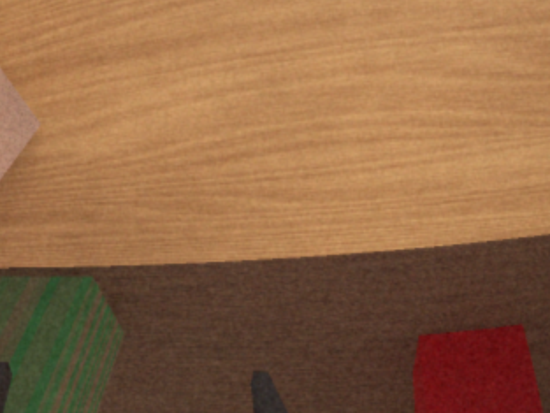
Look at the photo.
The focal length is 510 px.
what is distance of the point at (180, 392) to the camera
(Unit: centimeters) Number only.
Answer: 174.1
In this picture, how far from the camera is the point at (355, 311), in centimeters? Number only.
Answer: 136.3
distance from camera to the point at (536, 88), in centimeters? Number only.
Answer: 18.8
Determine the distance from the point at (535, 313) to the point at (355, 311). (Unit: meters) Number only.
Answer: 0.542
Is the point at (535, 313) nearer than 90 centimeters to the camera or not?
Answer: No.
